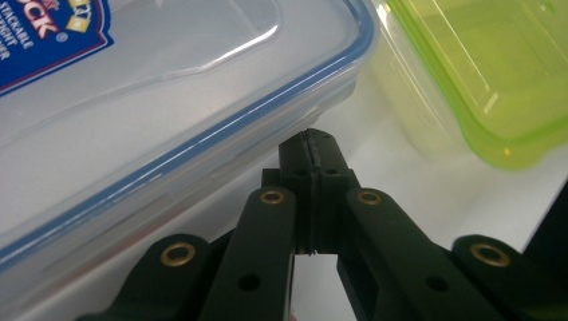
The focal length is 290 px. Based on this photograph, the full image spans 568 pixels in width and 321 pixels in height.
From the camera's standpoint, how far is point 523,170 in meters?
0.16

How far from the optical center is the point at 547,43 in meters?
0.19

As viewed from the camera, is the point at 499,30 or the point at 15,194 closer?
the point at 15,194

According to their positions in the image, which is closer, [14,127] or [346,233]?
[346,233]

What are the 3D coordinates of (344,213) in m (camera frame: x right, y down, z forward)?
(0.016, 0.014, 0.078)

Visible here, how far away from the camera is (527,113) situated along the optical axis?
0.571 ft

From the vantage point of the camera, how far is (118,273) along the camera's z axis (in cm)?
10.2

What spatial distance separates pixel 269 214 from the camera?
72mm

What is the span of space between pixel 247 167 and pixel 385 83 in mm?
96

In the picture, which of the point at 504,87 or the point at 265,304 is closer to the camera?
the point at 265,304

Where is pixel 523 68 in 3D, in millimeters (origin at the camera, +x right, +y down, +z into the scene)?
(153, -59, 184)

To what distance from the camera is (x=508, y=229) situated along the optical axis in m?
0.15

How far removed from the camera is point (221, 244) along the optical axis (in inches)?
2.67

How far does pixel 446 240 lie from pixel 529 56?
0.461 ft

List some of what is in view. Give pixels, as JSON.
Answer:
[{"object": "clear lidded container", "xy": [166, 100]}]

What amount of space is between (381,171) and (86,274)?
13.3cm

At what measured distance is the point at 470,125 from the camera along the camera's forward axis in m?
0.16

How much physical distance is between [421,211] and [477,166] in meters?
0.04
